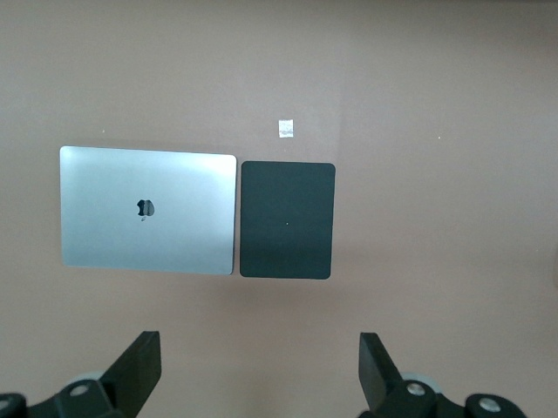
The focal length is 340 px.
Camera-to-laptop at (148,211) range (centimeters)? Digits only. 58.8
Estimate the true distance between pixel (270,260) and pixel (305,377). (in centimeters) Digits only. 23.5
how far between pixel (150,97) and the laptop at (148,211)
(in centimeters) Digits only. 19.5
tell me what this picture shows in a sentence it's a view looking at a plain beige surface with a closed silver laptop next to a dark flat rectangle, and black gripper parts poking in at the bottom.
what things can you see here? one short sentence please a closed silver laptop, a dark mat-like rectangle, a small white square and two black gripper fingers.
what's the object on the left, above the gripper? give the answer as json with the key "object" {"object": "laptop"}
